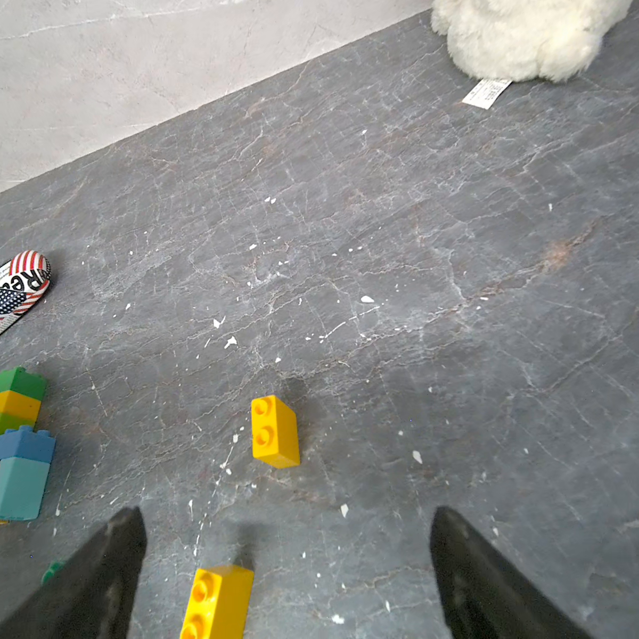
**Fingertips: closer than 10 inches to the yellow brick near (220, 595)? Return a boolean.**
true

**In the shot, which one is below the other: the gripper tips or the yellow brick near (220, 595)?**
The yellow brick near (220, 595) appears below the gripper tips in the shot.

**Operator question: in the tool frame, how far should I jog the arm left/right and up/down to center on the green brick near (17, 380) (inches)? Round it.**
Move the gripper 10 inches left and 4 inches down.

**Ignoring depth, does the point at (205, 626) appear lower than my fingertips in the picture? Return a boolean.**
True.

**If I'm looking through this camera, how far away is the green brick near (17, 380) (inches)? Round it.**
I'd say 13 inches.

